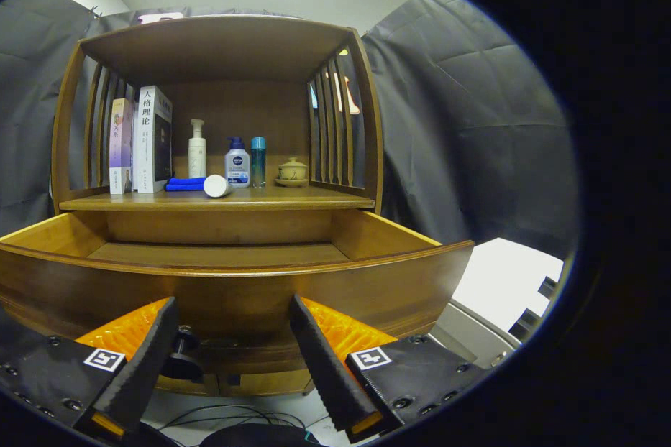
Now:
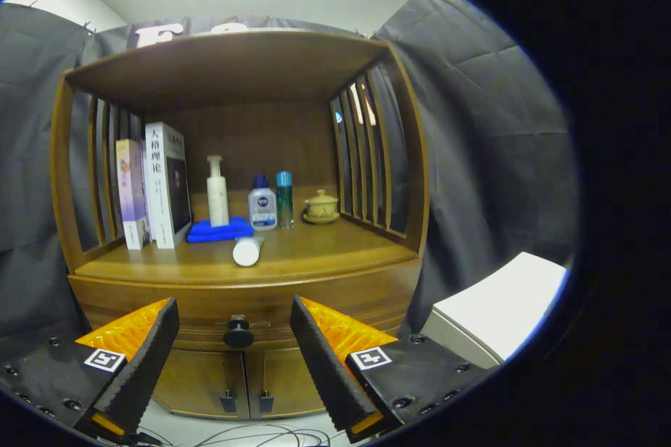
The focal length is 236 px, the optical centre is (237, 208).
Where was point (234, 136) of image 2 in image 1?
[218, 108]
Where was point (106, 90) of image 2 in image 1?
[110, 60]
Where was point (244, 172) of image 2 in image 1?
[223, 137]
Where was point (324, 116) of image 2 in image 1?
[301, 94]
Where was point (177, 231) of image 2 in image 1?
[158, 180]
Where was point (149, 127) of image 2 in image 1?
[143, 89]
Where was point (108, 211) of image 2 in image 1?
[97, 163]
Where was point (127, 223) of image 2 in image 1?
[113, 169]
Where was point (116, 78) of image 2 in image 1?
[120, 49]
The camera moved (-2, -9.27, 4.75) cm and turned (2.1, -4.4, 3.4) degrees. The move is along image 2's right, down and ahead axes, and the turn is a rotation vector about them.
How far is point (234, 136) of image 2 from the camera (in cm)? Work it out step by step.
In image 1: (218, 108)
Lens distortion: too large to triangulate
Estimated depth ≈ 60.1 cm
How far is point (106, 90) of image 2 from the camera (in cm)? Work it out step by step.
In image 1: (110, 60)
Lens distortion: too large to triangulate
Estimated depth ≈ 36.5 cm
